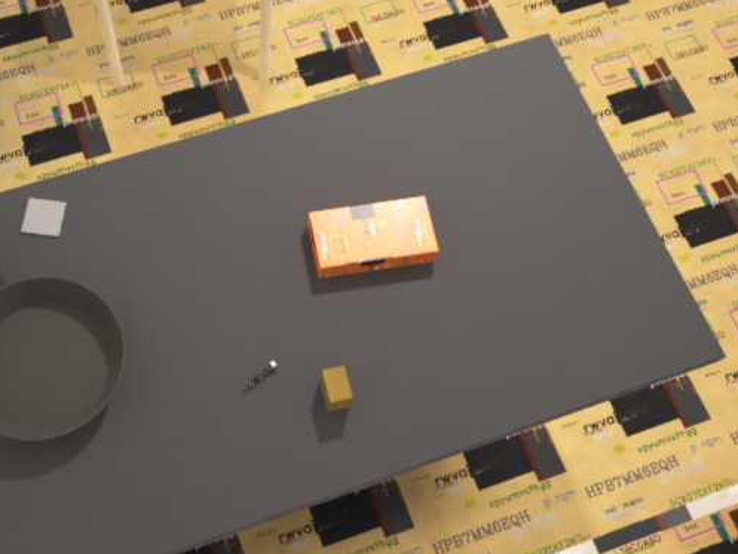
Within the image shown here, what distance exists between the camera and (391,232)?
56.77 inches

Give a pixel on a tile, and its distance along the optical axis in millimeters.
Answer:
(43, 217), 1422 millimeters

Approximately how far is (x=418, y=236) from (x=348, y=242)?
10.5 centimetres

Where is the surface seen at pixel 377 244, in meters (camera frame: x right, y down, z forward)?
(0.013, -0.048, 1.432)

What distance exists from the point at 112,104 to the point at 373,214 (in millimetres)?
1246

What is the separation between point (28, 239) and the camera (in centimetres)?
141.0

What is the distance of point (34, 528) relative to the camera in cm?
125.6

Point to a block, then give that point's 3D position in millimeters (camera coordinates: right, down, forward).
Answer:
(336, 388), at (-45, 154, 1330)

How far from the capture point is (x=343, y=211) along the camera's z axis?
4.743ft

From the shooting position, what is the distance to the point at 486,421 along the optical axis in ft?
4.563

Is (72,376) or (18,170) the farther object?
(18,170)

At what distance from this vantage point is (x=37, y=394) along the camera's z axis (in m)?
1.320

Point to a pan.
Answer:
(33, 349)

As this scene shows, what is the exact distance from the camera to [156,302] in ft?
4.585

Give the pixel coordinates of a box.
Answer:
(371, 236)

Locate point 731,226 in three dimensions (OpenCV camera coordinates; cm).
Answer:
(89.9, -12.6, 251.0)

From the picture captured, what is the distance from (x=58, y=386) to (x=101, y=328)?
103 millimetres

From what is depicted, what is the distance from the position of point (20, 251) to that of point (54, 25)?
4.320ft

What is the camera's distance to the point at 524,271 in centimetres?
148.8
